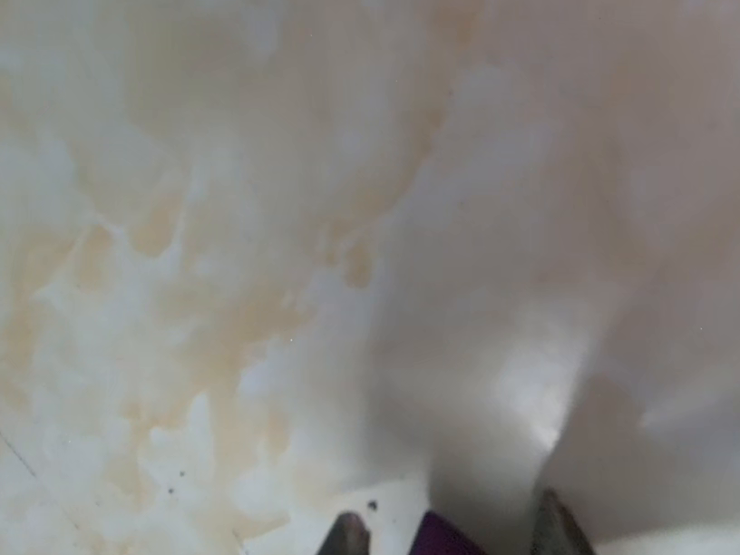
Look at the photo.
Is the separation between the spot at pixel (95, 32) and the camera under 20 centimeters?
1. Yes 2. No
1
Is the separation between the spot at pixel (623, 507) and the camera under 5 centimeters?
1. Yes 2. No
2
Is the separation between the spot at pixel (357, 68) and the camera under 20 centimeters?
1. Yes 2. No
1
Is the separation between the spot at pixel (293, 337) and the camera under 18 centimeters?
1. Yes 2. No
1
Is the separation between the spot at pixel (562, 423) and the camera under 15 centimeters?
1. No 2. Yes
2
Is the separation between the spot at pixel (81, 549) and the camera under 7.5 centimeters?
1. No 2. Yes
1
